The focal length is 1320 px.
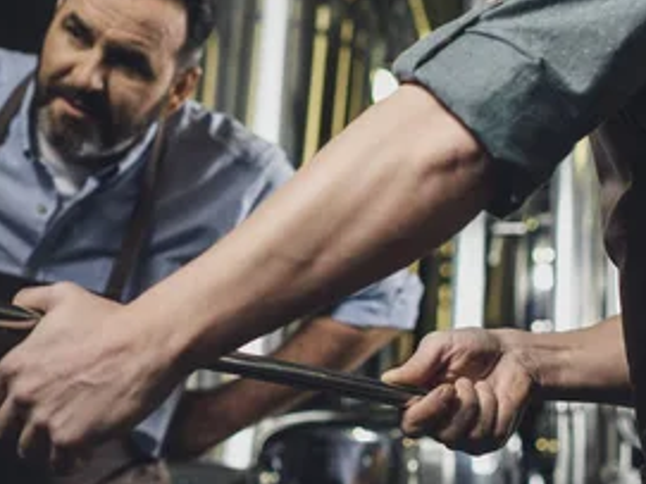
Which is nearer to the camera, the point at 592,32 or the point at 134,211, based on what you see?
the point at 592,32

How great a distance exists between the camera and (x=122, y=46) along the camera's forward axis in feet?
8.52

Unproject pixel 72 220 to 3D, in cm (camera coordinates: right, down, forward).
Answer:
(-46, -4, 243)

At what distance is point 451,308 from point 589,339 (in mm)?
2274

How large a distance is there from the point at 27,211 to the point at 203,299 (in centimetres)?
144

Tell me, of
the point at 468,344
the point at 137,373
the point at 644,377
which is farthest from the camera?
the point at 468,344

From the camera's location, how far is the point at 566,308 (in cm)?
387

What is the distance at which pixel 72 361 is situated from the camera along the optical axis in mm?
1071

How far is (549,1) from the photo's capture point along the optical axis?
3.63ft

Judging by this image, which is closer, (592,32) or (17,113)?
(592,32)

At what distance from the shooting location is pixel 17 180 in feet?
8.03

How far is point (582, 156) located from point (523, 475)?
4.18 ft

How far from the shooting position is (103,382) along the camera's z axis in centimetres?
106

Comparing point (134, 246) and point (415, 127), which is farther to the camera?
point (134, 246)

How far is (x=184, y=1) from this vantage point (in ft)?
8.98

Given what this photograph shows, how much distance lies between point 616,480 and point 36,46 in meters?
2.09

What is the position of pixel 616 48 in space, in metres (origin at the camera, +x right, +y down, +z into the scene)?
(0.24, -0.16, 1.10)

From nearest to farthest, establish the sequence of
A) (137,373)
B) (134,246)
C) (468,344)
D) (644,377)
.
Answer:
1. (137,373)
2. (644,377)
3. (468,344)
4. (134,246)

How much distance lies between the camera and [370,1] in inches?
168

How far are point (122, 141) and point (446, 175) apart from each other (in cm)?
158

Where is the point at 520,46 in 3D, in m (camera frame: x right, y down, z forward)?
(0.16, -0.16, 1.08)

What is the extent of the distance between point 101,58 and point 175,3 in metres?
0.23

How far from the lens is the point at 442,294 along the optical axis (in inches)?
161
